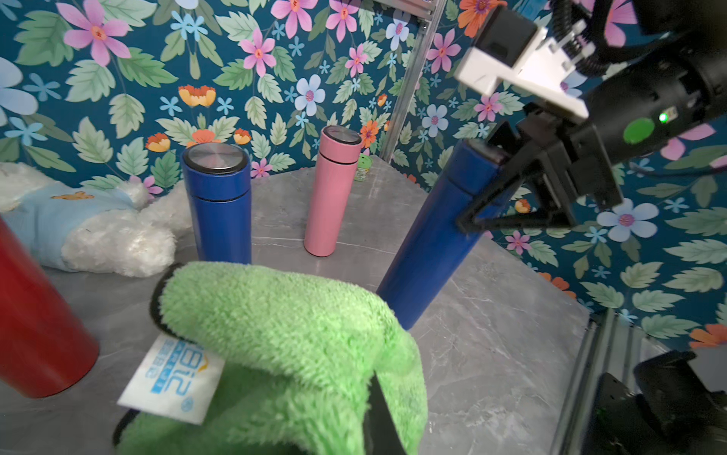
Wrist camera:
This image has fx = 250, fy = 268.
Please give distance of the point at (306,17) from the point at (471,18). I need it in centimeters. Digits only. 41.8
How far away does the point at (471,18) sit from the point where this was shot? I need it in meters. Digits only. 0.635
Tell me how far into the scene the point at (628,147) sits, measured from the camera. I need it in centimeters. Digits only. 17.8
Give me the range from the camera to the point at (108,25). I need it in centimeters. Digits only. 36.2
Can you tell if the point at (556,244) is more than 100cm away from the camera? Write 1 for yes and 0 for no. 0
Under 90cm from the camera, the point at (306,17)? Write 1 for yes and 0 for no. 1
